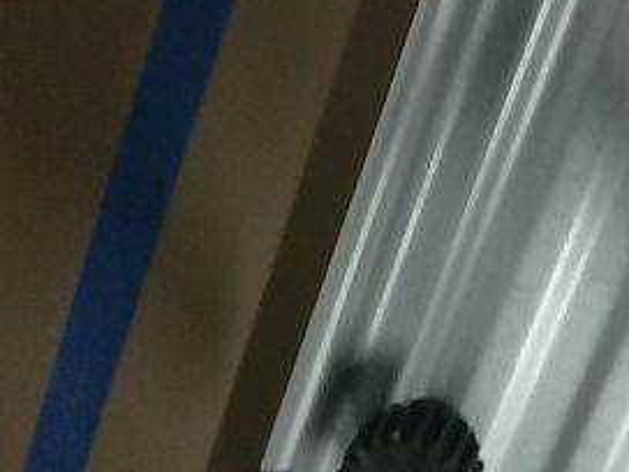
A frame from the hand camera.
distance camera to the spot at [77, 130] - 170 millimetres
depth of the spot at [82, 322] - 183 millimetres
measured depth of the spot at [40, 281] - 181 millimetres
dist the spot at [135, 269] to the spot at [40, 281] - 16 millimetres
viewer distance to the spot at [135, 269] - 177 millimetres
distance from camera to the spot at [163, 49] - 163 millimetres
